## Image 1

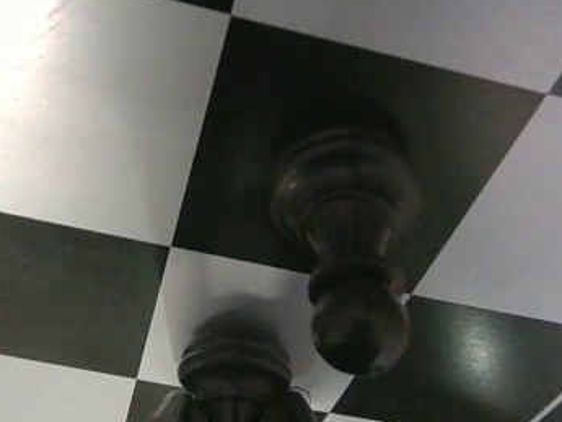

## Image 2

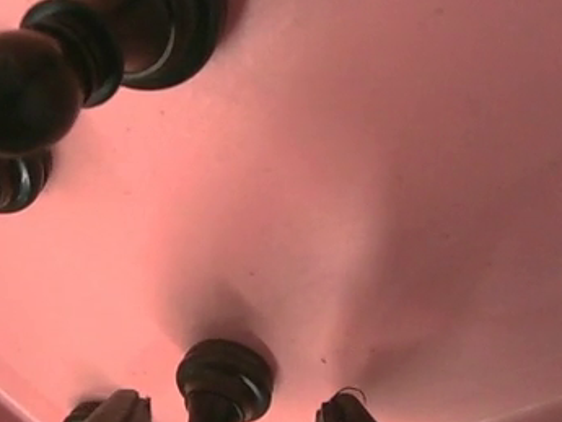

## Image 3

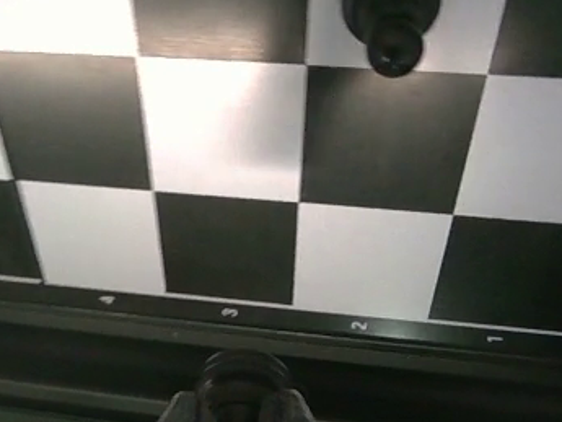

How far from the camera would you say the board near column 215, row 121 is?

~12.5 cm

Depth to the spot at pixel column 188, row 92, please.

~12.1 cm

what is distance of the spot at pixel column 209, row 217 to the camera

~14.0 cm

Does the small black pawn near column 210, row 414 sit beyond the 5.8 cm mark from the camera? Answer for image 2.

yes

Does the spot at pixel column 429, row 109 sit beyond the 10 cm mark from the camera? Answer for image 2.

no

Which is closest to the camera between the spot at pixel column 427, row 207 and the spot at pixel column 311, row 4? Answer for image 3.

the spot at pixel column 311, row 4

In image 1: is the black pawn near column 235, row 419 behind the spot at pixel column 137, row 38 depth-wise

yes

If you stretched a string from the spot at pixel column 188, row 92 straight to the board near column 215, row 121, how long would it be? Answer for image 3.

~0.8 cm

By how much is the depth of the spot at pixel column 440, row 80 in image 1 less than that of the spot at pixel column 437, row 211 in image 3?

7.1 cm

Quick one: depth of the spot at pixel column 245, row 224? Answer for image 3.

~14.1 cm

